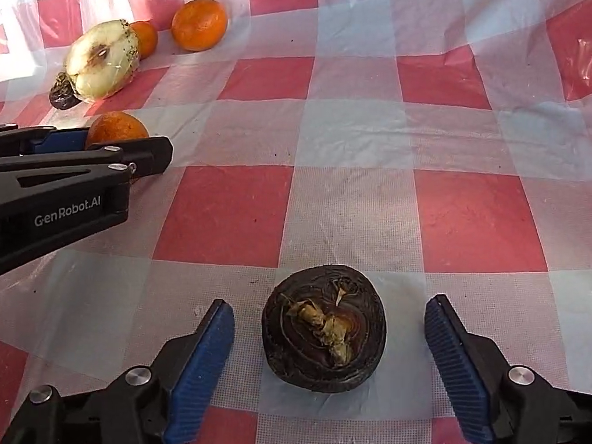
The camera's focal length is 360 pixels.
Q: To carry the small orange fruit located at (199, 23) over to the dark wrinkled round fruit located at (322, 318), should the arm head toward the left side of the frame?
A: no
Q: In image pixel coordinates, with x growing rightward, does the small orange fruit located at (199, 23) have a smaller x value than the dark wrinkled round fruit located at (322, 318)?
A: yes
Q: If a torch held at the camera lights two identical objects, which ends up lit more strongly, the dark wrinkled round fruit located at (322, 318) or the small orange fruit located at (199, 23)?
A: the dark wrinkled round fruit
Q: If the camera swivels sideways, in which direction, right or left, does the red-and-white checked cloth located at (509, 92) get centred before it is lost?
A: right
